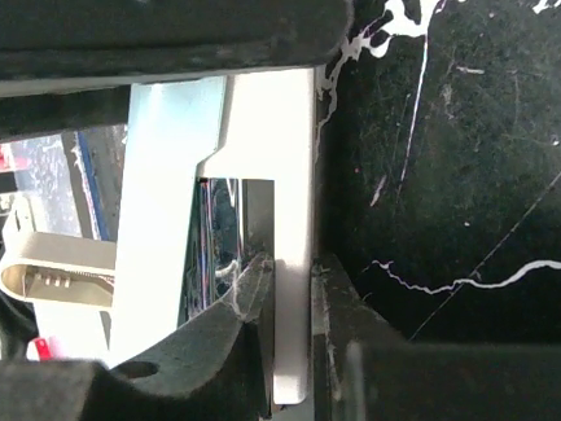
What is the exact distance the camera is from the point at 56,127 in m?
0.15

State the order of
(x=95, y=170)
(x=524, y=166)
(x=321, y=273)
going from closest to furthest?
(x=524, y=166), (x=321, y=273), (x=95, y=170)

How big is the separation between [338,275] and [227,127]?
4.1cm

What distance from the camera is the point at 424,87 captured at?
11.4 cm

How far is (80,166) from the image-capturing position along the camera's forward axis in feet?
1.28

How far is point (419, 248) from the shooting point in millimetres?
123

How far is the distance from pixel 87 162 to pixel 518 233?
335 mm

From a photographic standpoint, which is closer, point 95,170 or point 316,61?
point 316,61

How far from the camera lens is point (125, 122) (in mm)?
162

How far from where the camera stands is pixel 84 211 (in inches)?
15.93

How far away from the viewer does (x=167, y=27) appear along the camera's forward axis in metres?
0.08

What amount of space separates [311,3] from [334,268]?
0.201 ft

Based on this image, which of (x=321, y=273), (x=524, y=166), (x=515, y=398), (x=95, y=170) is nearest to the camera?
(x=515, y=398)

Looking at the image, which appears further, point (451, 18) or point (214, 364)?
point (451, 18)

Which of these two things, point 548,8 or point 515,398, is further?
point 548,8

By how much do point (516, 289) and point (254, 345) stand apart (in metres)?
0.05

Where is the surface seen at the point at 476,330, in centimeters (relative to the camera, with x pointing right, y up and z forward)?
(4.0, -2.5, 11.2)

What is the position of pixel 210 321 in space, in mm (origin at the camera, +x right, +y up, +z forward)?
(-12, -19, 97)

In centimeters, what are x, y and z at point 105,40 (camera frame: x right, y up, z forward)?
(-2.4, 2.3, 7.7)

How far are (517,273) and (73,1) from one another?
85mm

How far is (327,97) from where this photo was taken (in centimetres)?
14.3

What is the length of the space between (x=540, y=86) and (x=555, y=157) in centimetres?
1.2

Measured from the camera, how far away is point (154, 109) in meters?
0.12
